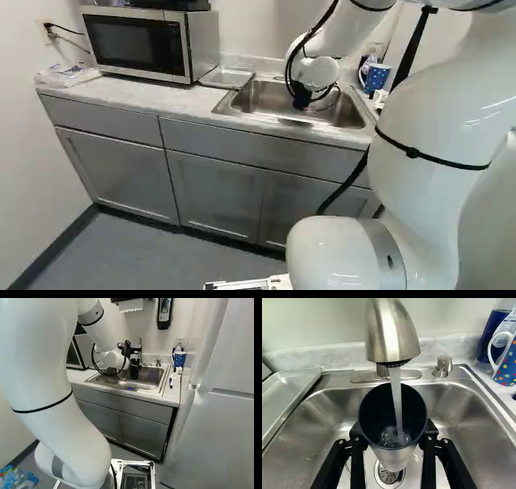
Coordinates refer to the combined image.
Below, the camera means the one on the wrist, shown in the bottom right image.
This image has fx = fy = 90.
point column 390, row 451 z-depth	9 cm
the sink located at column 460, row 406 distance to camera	31 cm
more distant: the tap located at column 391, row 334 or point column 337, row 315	point column 337, row 315
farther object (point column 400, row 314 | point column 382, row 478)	point column 382, row 478
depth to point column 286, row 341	36 cm
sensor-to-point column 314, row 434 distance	33 cm
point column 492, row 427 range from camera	22 cm
